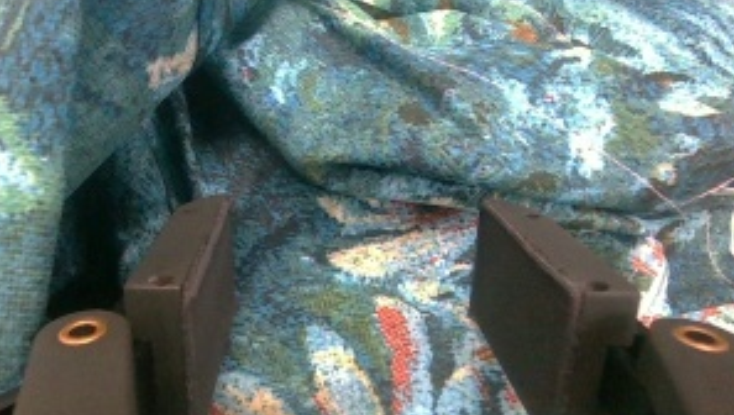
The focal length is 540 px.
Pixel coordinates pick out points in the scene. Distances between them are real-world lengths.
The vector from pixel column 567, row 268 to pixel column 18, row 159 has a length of 77 millimetres.
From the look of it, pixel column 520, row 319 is 83 millimetres from the camera.
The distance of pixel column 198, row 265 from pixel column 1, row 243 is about 28 millimetres.
